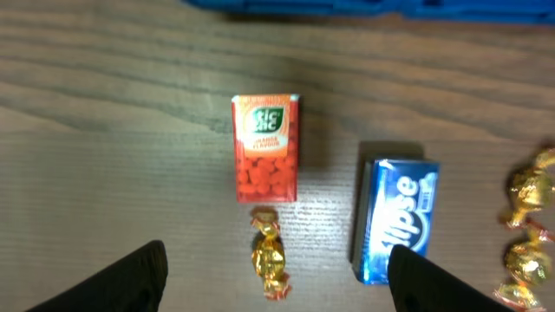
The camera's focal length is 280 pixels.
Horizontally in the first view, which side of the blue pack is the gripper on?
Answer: Left.
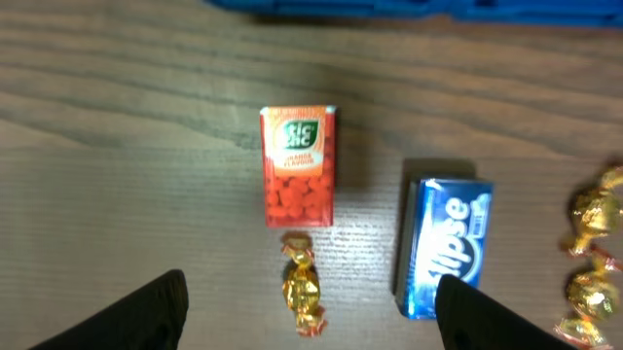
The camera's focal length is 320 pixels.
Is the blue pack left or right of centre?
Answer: Right.
